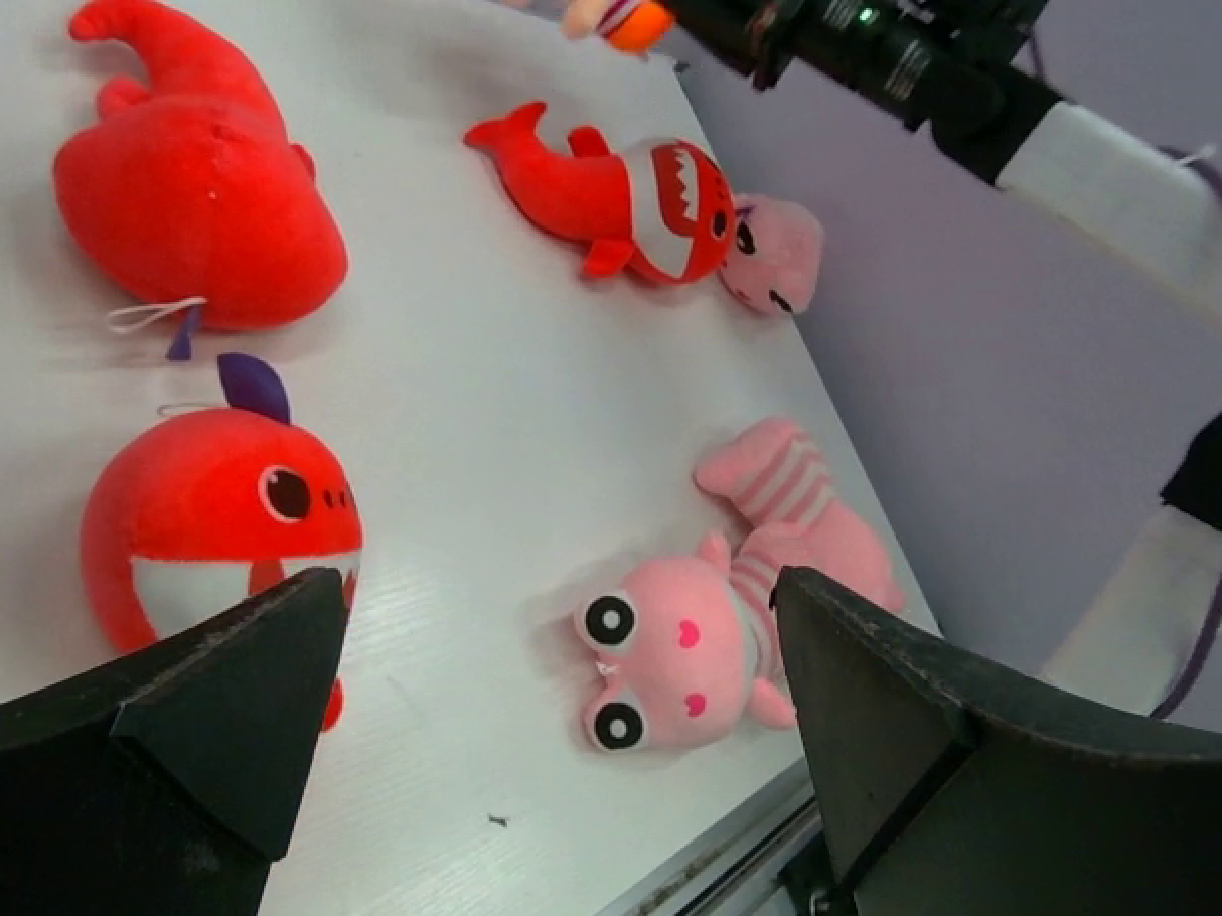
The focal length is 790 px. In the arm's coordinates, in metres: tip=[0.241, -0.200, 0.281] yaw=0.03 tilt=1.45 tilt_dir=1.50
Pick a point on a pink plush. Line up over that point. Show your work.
Pink plush: at (685, 643)
Where the gripper would land: (203, 787)
Offset right in the image ≈ 0.223 m
Offset up in the image ≈ 0.089 m
Image right, in the arm's axes = (cos(yaw), sin(yaw)) = (cos(0.03), sin(0.03)) = (1.000, 0.030)
Image up, in the arm's axes = (-sin(yaw), cos(yaw)) = (-0.030, 1.000)
Move = offset right × image right + offset up × image up = 0.223 × (1.000, 0.030) + 0.089 × (-0.030, 1.000) = (0.220, 0.096) m
New position = tip + move = (0.241, -0.200) + (0.220, 0.096) = (0.461, -0.104) m
Distance to move = √(0.220² + 0.096²) = 0.240 m
Already lined up (within 0.02 m)? 0.240 ≥ 0.02, so no
